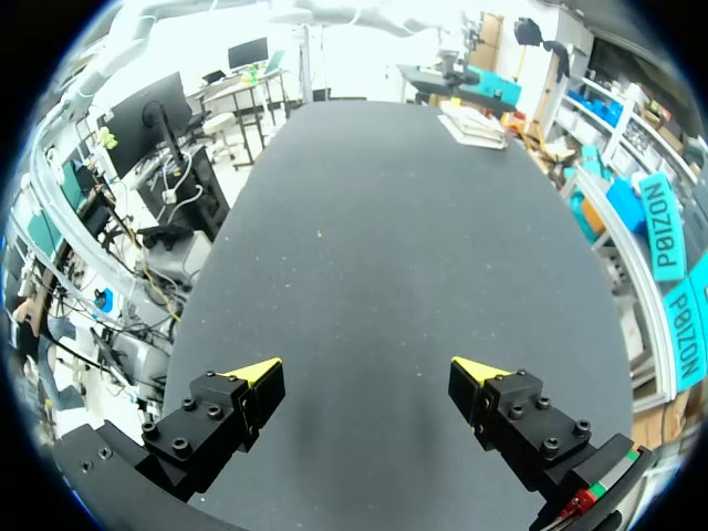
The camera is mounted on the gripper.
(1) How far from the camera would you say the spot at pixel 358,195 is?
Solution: 33.8 cm
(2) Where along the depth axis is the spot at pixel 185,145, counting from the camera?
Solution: 204.7 cm
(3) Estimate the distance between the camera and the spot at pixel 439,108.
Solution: 63.4 cm
